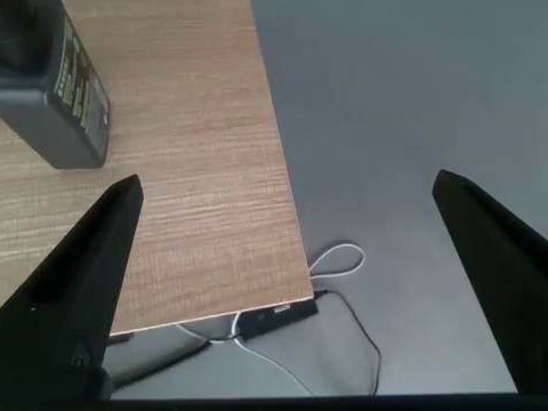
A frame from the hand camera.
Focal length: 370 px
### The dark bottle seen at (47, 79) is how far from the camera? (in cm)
17.8 cm

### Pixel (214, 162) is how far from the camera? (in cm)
28.7 cm

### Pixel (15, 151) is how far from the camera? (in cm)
26.0 cm

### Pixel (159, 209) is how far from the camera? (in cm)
26.8 cm

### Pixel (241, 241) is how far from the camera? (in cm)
27.4 cm

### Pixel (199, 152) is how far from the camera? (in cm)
28.7 cm

